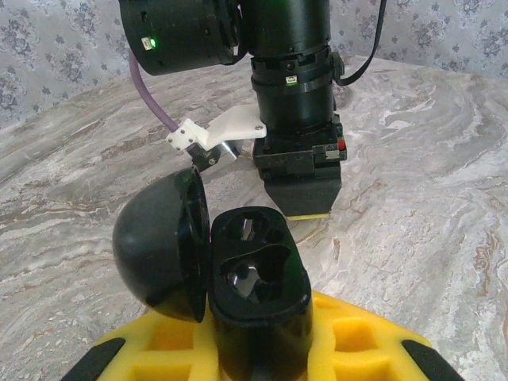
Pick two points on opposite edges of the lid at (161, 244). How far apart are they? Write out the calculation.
Actual size ≈ 3.0 cm
Endpoints: (158, 180), (165, 314)
Size in pixels = √((165 - 158)² + (314 - 180)²) = 134 px
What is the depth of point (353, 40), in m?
0.685
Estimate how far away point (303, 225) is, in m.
0.301
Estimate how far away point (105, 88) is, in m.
0.550
